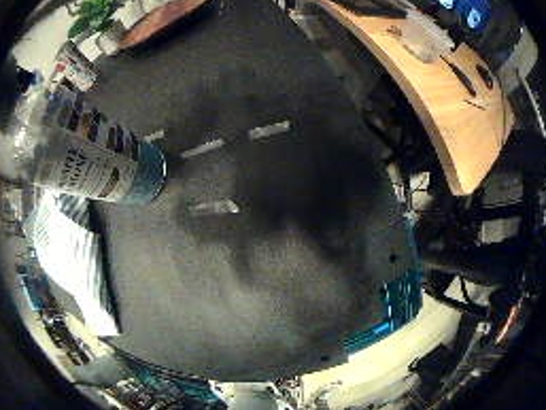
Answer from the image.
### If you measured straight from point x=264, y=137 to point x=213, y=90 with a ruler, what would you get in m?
about 0.094 m

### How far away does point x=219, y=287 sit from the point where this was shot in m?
about 0.141 m

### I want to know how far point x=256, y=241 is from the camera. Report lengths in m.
about 0.141 m

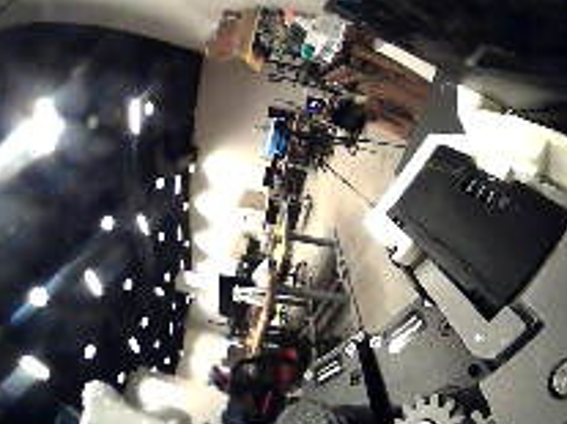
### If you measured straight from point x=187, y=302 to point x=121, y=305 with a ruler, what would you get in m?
about 2.770 m

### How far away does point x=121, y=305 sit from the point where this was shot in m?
about 3.797 m

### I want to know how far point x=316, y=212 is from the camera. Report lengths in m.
about 3.881 m

